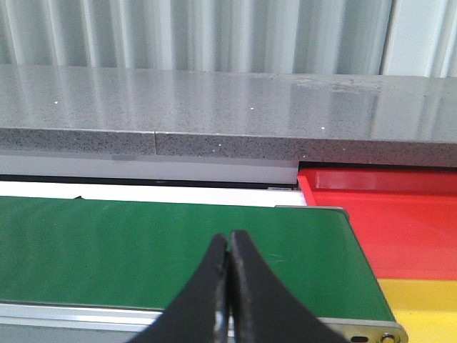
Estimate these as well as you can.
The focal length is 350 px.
My fingers vs the yellow tray @ (x=423, y=304): how far apart, left to right, in mm? Answer in a sentence.
=> It's 183 mm to the right.
If the hand keeps moving straight where it points, how far until the fingertips are level with the yellow tray @ (x=423, y=304), in mm? Tell me briefly.
=> Roughly 173 mm ahead of the tips.
